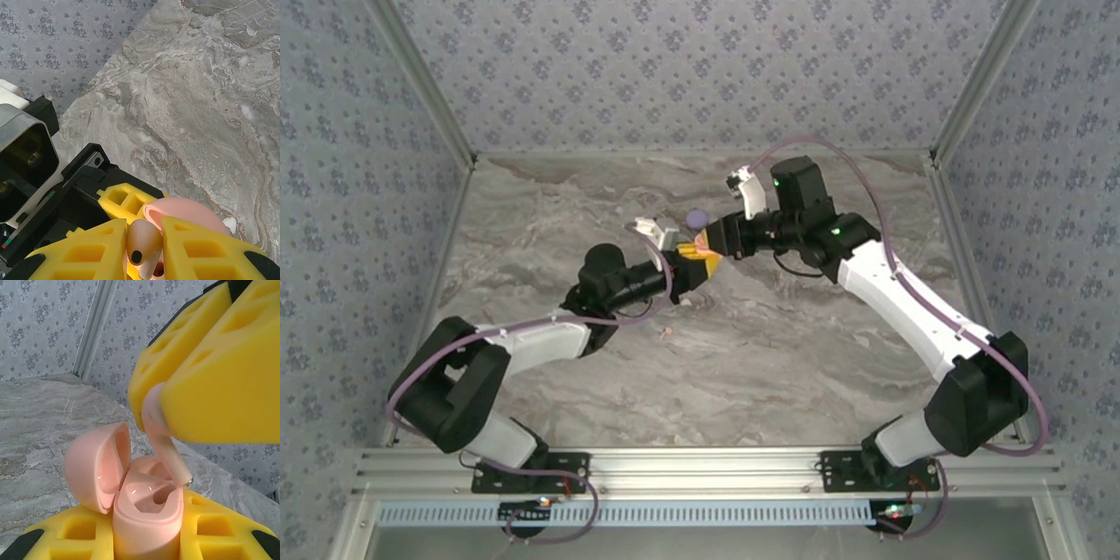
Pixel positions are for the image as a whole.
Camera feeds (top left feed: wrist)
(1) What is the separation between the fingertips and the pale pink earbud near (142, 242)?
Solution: 0.4 in
